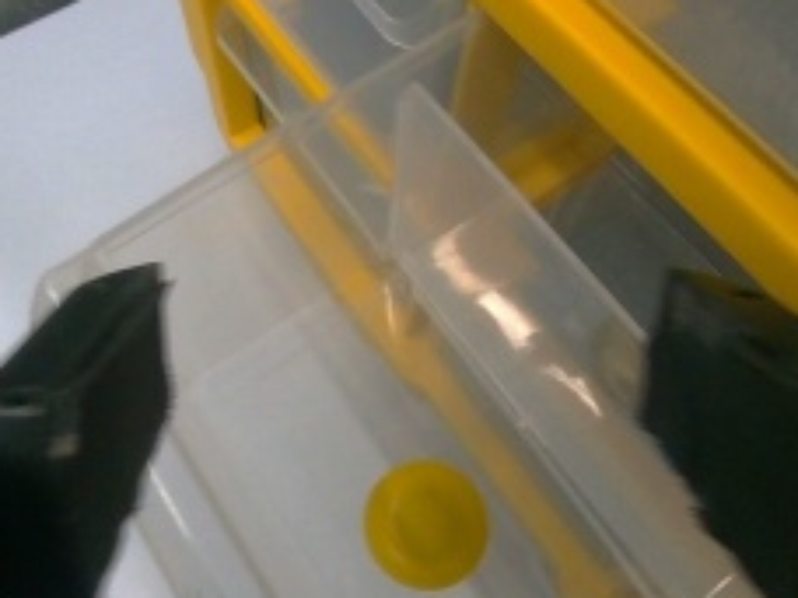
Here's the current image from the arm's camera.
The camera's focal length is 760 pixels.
will need to grip the yellow disc, how wide is it
No need to be exact.
=> About 1 in.
